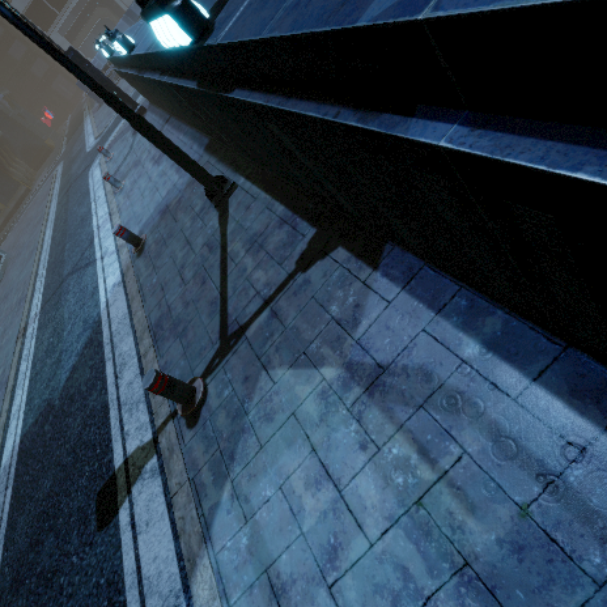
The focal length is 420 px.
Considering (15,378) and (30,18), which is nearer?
(15,378)

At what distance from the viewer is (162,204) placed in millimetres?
8953

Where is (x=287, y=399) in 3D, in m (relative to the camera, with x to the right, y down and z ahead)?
(-0.15, 0.86, 3.72)

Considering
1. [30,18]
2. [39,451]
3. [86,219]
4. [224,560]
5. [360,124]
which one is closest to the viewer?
[360,124]

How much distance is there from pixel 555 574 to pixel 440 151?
2.03 metres

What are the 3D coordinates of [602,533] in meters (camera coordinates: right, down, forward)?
(1.39, 1.07, 1.98)

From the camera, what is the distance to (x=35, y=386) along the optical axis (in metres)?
8.81

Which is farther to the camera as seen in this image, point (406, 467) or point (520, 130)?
point (406, 467)

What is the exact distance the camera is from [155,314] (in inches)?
255

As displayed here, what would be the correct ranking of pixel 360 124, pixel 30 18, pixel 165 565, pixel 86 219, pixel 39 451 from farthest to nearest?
1. pixel 30 18
2. pixel 86 219
3. pixel 39 451
4. pixel 165 565
5. pixel 360 124

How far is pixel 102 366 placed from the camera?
271 inches

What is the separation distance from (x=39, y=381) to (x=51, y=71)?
69892 millimetres

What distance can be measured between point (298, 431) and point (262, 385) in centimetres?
73

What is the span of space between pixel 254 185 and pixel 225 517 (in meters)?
4.59

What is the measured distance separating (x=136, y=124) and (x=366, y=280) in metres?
4.29

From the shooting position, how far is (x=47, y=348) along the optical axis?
9.60m

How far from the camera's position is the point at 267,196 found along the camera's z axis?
587cm

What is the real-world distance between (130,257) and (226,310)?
461cm

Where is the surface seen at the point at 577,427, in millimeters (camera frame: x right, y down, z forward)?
(1435, 653, 2247)

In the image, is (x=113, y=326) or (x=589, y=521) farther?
(x=113, y=326)

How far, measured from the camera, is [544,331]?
2592mm

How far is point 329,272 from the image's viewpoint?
4.19 meters

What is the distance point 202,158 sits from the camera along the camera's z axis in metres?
8.65
